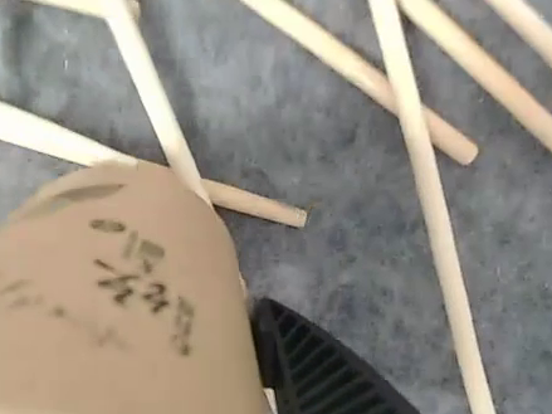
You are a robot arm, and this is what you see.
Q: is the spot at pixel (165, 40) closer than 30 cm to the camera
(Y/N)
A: Y
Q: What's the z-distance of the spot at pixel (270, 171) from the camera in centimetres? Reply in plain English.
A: The spot at pixel (270, 171) has a depth from the camera of 14.5 cm.
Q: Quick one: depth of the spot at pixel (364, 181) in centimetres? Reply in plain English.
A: The distance between the lens and the spot at pixel (364, 181) is 14.3 cm.
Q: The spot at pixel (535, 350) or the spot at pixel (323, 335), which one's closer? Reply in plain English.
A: Between the spot at pixel (323, 335) and the spot at pixel (535, 350), the one more in the foreground is the spot at pixel (323, 335).
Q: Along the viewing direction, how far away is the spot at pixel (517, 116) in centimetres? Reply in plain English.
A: The spot at pixel (517, 116) appears at a camera distance of 13.9 cm.
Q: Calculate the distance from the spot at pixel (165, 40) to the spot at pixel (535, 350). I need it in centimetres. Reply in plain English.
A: A string stretched from the spot at pixel (165, 40) to the spot at pixel (535, 350) would measure 12.3 cm.
